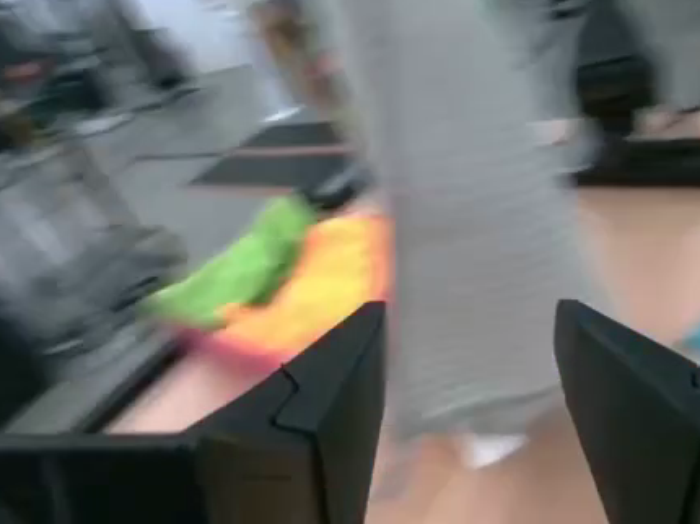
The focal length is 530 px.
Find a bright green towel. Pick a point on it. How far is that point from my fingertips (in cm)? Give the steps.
Where the fingertips would meet: pixel (474, 327), depth ≈ 11.0 cm
Bright green towel: pixel (238, 279), depth ≈ 53.8 cm
Ahead = object depth - fingertip depth = 53.8 - 11.0 = 42.8 cm
Right of the fingertips ≈ -20.1 cm
Down from the fingertips ≈ 2.6 cm
Total distance = √(ahead² + right² + down²) = √(42.8² + (-20.1)² + 2.6²) = 47.4 cm
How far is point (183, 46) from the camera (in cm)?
521.0
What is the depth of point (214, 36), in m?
5.350
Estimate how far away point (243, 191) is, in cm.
336.2
